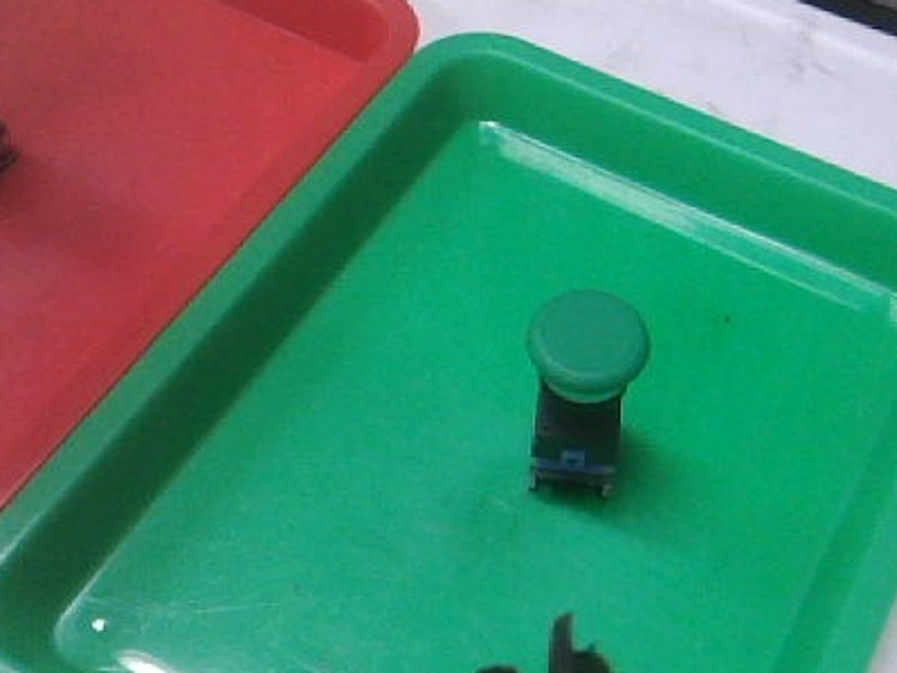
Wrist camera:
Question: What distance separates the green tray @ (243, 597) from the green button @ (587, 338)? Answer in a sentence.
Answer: That's roughly 144 millimetres.

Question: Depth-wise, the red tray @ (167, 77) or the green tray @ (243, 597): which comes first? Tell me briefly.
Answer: Should be the green tray.

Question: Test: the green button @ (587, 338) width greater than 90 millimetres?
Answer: nope

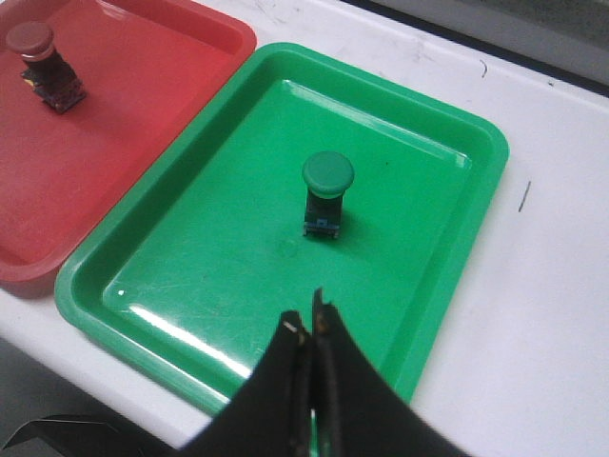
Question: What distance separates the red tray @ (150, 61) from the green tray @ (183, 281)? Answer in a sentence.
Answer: That's roughly 252 millimetres.

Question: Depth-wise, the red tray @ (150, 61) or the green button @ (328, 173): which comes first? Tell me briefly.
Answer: Should be the green button.

